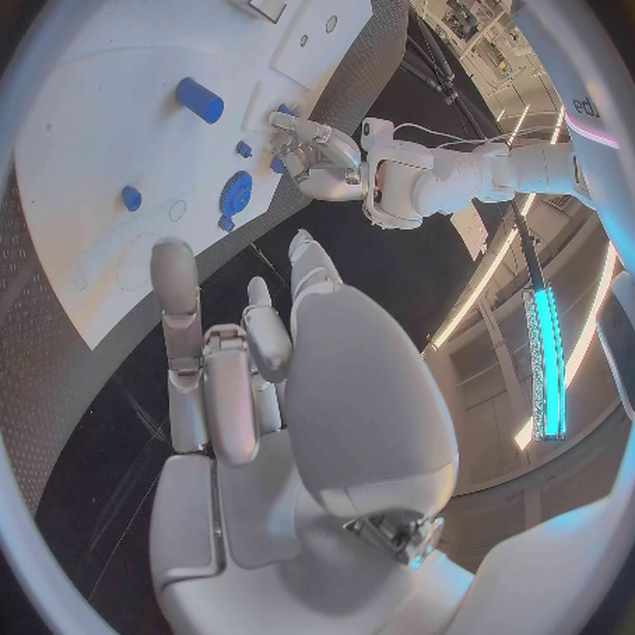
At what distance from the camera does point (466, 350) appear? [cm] 212 centimetres
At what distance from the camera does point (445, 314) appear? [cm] 105 centimetres
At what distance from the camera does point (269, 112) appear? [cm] 18 centimetres
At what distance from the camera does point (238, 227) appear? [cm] 34 centimetres
